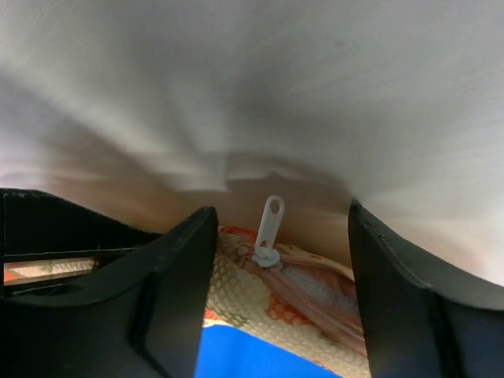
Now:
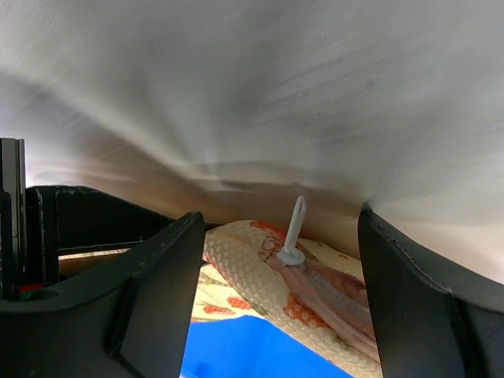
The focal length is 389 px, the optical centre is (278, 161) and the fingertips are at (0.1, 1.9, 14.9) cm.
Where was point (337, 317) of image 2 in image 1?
[321, 312]
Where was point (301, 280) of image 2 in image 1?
[280, 280]
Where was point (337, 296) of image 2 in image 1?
[321, 290]
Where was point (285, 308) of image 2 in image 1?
[267, 310]
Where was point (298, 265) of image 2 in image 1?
[274, 265]
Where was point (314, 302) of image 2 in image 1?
[296, 300]
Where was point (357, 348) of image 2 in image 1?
[343, 343]
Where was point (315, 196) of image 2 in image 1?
[303, 194]
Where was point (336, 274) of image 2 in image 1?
[322, 268]
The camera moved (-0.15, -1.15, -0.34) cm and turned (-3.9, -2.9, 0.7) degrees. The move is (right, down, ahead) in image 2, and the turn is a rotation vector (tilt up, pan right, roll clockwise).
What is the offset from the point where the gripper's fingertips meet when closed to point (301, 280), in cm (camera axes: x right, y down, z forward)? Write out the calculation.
In image 1: (280, 280)
Lens distortion: small
Corrected for the turn = (280, 280) rotated by (3.9, 2.9, -0.7) degrees = (301, 252)
Disparity in y = 252 − 280 = -28 px
Pixels from centre = 252 − 161 = 91 px
Depth = (focal length × move down − pixels from centre × move ahead) ÷ disparity = (389 × (-1.15) − 91 × (-0.34)) ÷ (-28) = (-447.35 − (-30.94)) ÷ (-28) = -416.41 ÷ (-28) = 14.9 cm
Right of the camera = (x − centre x) × depth ÷ focal length = (301 − 278) × 14.9 ÷ 389 = 0.9 cm
Down from the camera = (y − centre y) × depth ÷ focal length = (280 − 161) × 14.9 ÷ 389 = 4.6 cm
Offset = (right, down, depth) − fingertips = (0.9, 4.6, 14.9) − (0.1, 1.9, 14.9) = (0.8, 2.7, 0.0) cm
If I closed now, would that point be between the fingertips? maybe
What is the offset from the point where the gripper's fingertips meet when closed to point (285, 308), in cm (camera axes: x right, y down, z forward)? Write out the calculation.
In image 1: (267, 310)
Lens distortion: small
Corrected for the turn = (267, 310) rotated by (3.9, 2.9, -0.7) degrees = (288, 280)
Disparity in y = 280 − 308 = -28 px
Pixels from centre = 280 − 161 = 119 px
Depth = (focal length × move down − pixels from centre × move ahead) ÷ disparity = (389 × (-1.15) − 119 × (-0.34)) ÷ (-28) = (-447.35 − (-40.46)) ÷ (-28) = -406.89 ÷ (-28) = 14.5 cm
Right of the camera = (x − centre x) × depth ÷ focal length = (285 − 278) × 14.5 ÷ 389 = 0.3 cm
Down from the camera = (y − centre y) × depth ÷ focal length = (308 − 161) × 14.5 ÷ 389 = 5.5 cm
Offset = (right, down, depth) − fingertips = (0.3, 5.5, 14.5) − (0.1, 1.9, 14.9) = (0.2, 3.6, -0.4) cm
If I closed now, would that point be between the fingertips? no
